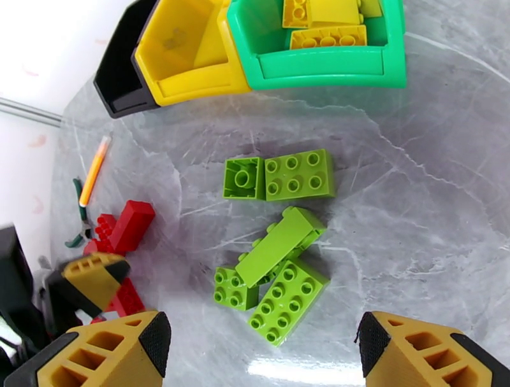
Question: Measured from the camera's view, what's the offset of the yellow bin located at x=187, y=58 from the pliers located at x=85, y=234 in left/right, up/down and forward/back?
A) 20.9 cm right, 22.5 cm down, 9.9 cm back
B) 20.9 cm left, 22.5 cm down, 9.9 cm back
C) 20.9 cm right, 22.5 cm up, 9.9 cm back
D) 20.9 cm left, 22.5 cm up, 9.9 cm back
Answer: C

Question: Given the yellow bin located at x=187, y=58, is the yellow lego located at x=340, y=35 left or right of it in the image?
A) right
B) left
Answer: A

Question: To reach the yellow lego located at x=340, y=35 in this image, which way should the pliers located at x=85, y=234 go vertically?
A) up
B) down
Answer: A

Question: Is the yellow lego located at x=340, y=35 positioned nearer to the camera than the pliers located at x=85, y=234, or farther away from it? Select closer or farther.
A) closer
B) farther
Answer: A

